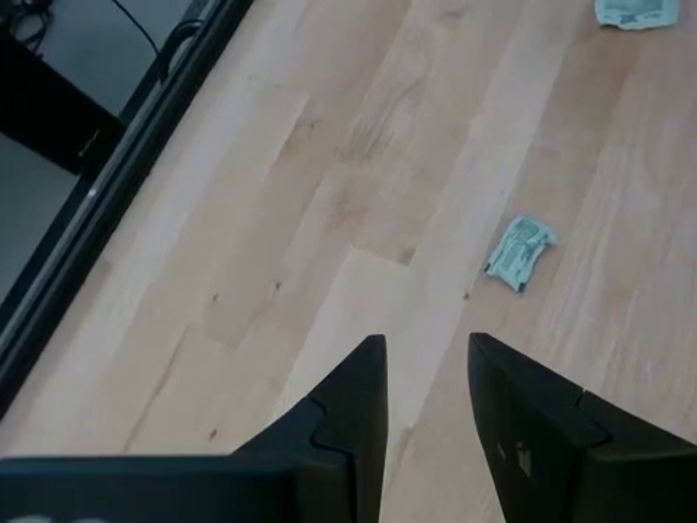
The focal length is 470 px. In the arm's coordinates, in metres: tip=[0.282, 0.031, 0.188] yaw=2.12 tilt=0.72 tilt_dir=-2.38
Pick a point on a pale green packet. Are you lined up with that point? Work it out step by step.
Pale green packet: at (529, 234)
Going straight down, the gripper lands at: (454, 404)
Offset right in the picture: about 0.055 m
Offset up in the picture: about 0.108 m
Picture right, in the arm's axes = (cos(yaw), sin(yaw)) = (cos(2.12), sin(2.12)) = (-0.522, 0.853)
Picture up, in the arm's axes = (-sin(yaw), cos(yaw)) = (-0.853, -0.522)
Move = offset right * picture right + offset up * picture up = 0.055 * (-0.522, 0.853) + 0.108 * (-0.853, -0.522) = (-0.121, -0.009) m
Goal = tip + move = (0.282, 0.031) + (-0.121, -0.009) = (0.161, 0.022) m
Length of the move = sqrt((-0.121)^2 + (-0.009)^2) = 0.121 m
Lined up (within 0.02 m)? 0.121 >= 0.02, so no
